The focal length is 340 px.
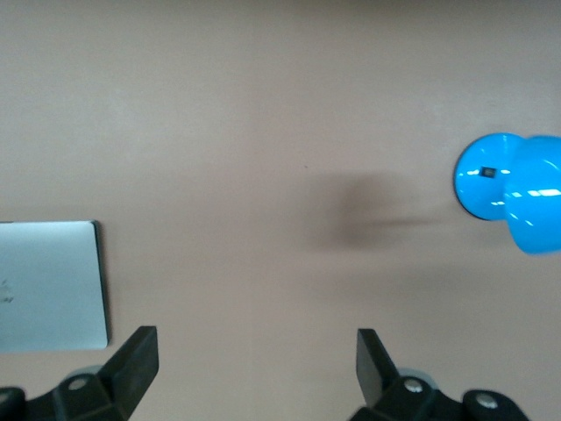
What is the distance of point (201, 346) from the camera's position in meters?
0.56

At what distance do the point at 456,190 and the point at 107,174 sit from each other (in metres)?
0.55

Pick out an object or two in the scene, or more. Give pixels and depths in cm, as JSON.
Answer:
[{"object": "blue lamp", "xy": [513, 187], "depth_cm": 31.8}]

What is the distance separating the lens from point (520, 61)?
52.1 centimetres

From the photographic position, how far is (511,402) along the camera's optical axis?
9.7cm

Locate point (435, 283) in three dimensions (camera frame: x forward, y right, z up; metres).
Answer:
(0.562, 0.254, -0.120)

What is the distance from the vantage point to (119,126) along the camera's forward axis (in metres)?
0.51

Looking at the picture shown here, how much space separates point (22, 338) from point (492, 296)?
2.537 feet

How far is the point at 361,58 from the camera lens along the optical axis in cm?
50.9

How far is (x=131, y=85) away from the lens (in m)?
0.50

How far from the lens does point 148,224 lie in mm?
527

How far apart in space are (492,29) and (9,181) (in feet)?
2.52

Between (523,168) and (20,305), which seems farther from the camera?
(20,305)

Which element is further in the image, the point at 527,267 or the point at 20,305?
the point at 527,267

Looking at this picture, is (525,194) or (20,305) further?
(20,305)

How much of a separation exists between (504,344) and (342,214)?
0.37m

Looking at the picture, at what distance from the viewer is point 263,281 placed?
1.798 feet

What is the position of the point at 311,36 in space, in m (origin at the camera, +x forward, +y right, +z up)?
(0.502, 0.043, 0.261)
